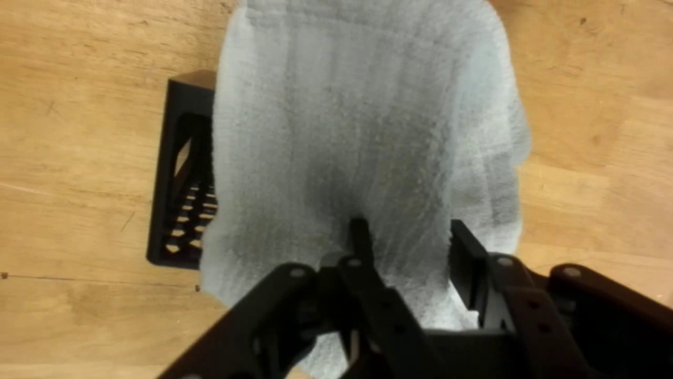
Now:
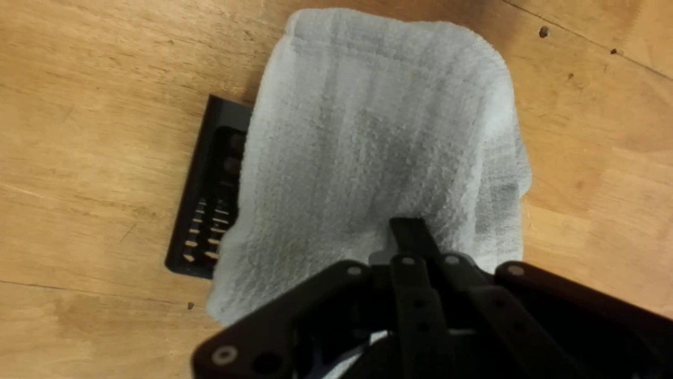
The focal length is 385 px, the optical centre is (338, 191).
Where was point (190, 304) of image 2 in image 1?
[197, 287]
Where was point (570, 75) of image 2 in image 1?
[582, 20]
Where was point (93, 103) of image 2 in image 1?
[74, 94]
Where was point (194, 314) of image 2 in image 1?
[202, 296]
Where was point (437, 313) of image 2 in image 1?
on the gripper
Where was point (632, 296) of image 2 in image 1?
[655, 251]
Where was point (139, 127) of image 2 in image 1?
[123, 115]
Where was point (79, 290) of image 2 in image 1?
[88, 280]
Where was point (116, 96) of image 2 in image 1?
[97, 84]
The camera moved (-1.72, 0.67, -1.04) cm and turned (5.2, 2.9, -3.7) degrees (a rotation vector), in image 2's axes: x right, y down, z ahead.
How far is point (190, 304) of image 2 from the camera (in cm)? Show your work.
Same point in image 1: (197, 287)
Lens distortion: small
With the camera's turn undone = (197, 287) rotated by (-5.2, -2.9, 3.7) degrees = (163, 317)
Disparity in x = 163 - 190 = -27 px
Pixels from centre = 163 - 338 = -175 px
Depth = (focal length · move right - pixels from centre · move ahead) / disparity = (385 · (-1.72) - (-175) · (-1.04)) / (-27) = (-662.2 - 182) / (-27) = -844.2 / (-27) = 31.3 cm
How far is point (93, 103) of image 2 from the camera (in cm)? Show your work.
Same point in image 1: (74, 94)
Lens distortion: small
With the camera's turn undone = (74, 94) rotated by (-5.2, -2.9, 3.7) degrees = (56, 110)
Disparity in x = 56 - 93 = -37 px
Pixels from centre = 56 - 338 = -282 px
Depth = (focal length · move right - pixels from centre · move ahead) / disparity = (385 · (-1.72) - (-282) · (-1.04)) / (-37) = (-662.2 - 293.28) / (-37) = -955.48 / (-37) = 25.8 cm
